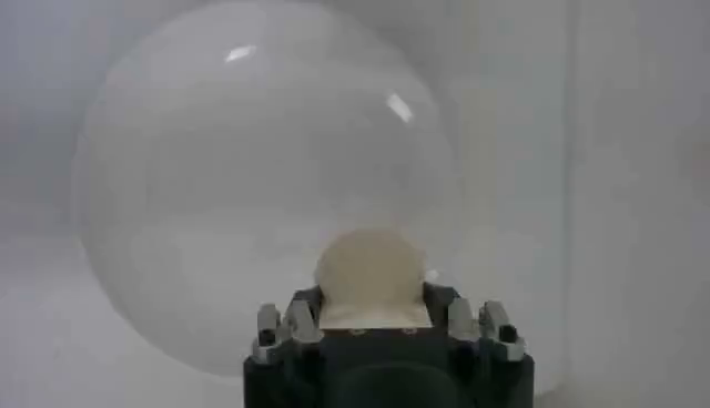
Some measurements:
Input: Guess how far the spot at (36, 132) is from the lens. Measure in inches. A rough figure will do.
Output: around 10 inches
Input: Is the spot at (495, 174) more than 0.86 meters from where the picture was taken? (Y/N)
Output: N
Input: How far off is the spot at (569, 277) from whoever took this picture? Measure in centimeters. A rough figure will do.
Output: around 40 centimeters
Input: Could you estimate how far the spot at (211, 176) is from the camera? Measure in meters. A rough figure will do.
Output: around 0.29 meters
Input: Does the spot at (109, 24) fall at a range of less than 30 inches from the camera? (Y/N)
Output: Y
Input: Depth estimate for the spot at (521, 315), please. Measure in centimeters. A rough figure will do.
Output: around 38 centimeters
